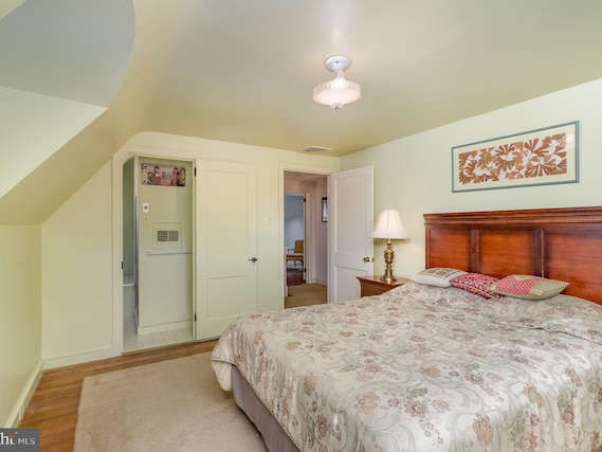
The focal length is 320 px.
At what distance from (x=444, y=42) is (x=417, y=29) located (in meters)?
0.23

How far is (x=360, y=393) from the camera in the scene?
1201 millimetres

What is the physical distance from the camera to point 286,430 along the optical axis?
151cm

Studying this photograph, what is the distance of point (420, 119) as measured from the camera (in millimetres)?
3005

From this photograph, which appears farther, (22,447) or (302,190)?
(302,190)

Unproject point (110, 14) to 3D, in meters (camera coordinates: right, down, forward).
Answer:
(-0.70, -0.77, 1.17)

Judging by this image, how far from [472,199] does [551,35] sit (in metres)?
1.55

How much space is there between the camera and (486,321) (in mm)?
2101

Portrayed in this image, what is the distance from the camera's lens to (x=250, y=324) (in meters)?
2.13

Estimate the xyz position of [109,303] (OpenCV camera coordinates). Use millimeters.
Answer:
(-1934, 780, 3220)

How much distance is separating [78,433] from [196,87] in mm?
2408

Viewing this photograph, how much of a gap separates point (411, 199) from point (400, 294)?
122 centimetres

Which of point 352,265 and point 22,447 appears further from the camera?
point 352,265

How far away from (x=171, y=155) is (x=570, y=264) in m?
3.75

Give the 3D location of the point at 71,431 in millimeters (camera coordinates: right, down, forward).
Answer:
(-1483, 1326, 2062)

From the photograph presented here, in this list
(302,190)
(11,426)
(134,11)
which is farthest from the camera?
(302,190)

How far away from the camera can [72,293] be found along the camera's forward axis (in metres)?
3.07

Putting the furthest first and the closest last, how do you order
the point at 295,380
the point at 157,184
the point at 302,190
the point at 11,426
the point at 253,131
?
1. the point at 302,190
2. the point at 157,184
3. the point at 253,131
4. the point at 11,426
5. the point at 295,380

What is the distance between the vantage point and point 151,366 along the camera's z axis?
298 centimetres

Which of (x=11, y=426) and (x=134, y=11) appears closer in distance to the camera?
(x=134, y=11)

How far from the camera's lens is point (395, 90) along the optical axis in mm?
2359

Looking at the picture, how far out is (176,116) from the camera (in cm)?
290

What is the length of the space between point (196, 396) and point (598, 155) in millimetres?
3443
